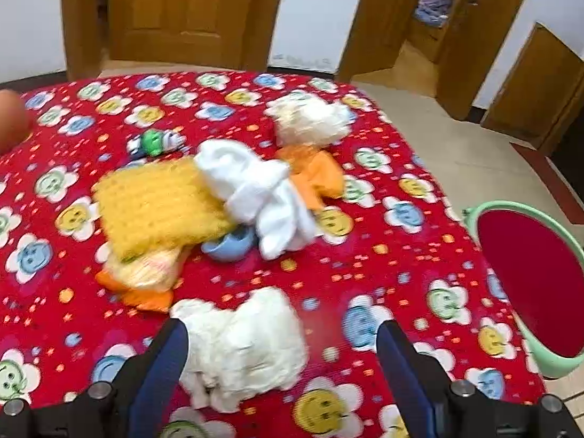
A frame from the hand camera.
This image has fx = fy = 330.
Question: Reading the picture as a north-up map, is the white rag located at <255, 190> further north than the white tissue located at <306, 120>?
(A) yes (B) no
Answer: B

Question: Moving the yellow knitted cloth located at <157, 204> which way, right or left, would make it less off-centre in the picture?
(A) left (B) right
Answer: B

